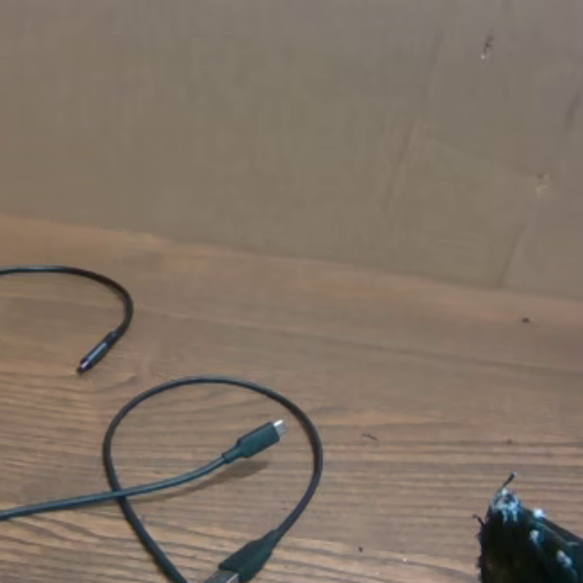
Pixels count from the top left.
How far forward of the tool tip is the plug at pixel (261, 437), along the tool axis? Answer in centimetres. 21 cm
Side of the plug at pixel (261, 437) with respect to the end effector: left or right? Right
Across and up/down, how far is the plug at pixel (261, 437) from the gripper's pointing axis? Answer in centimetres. Right 3 cm, down 14 cm
